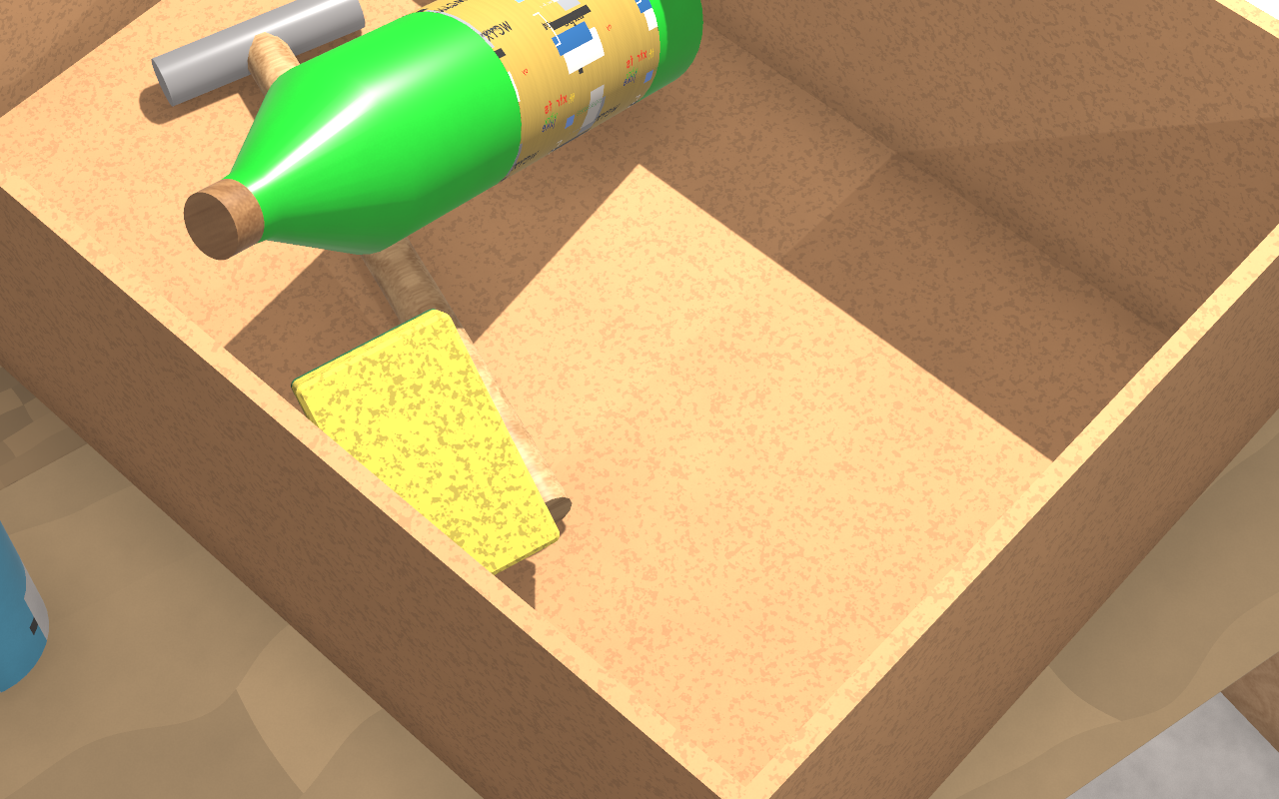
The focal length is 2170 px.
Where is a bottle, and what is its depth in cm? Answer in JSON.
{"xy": [434, 116], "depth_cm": 93.7}
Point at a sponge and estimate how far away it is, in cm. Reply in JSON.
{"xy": [432, 437], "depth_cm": 93.0}
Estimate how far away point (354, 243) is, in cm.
94.1
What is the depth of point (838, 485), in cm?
101.2
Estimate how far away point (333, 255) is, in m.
1.085
